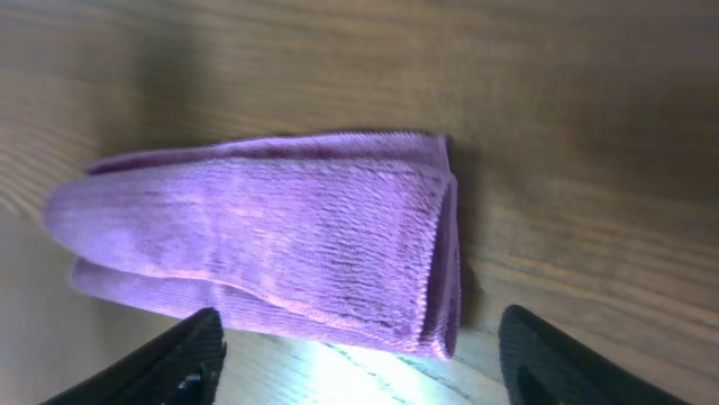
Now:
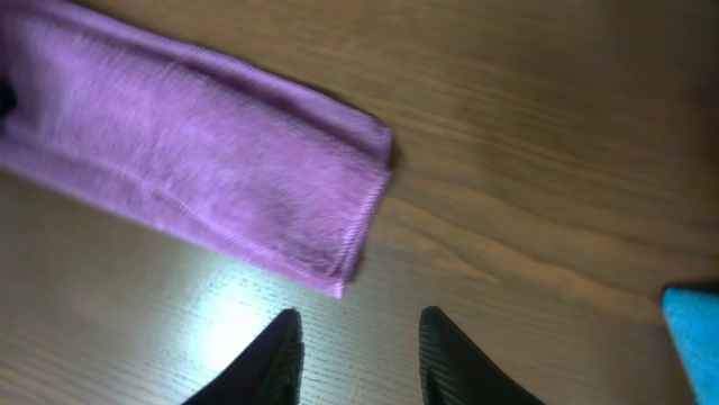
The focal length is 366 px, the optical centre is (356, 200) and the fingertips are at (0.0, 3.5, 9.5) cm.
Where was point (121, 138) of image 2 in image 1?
[190, 246]
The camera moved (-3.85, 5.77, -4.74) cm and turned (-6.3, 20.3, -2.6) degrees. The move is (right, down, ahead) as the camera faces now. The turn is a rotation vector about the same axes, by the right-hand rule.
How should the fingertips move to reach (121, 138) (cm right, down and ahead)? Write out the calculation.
Same point in image 1: (190, 246)
Lens distortion: small
Without the rotation = (190, 246) rotated by (6.3, -20.3, 2.6) degrees = (-5, 199)
Shift in x = -5 − 121 = -126 px
Pixels from centre = -5 − 356 = -361 px
Depth = (focal length × move right − pixels from centre × move ahead) ÷ shift = (366 × (-3.85) − (-361) × (-4.74)) ÷ (-126) = (-1409.1 − 1711.14) ÷ (-126) = -3120.24 ÷ (-126) = 24.8 cm
Right of the camera ≈ -16.1 cm
Down from the camera ≈ -4.2 cm
Offset = (right, down, depth) − fingertips = (-16.1, -4.2, 24.8) − (0.0, 3.5, 9.5) = (-16.1, -7.7, 15.3) cm
Between the fingers? no
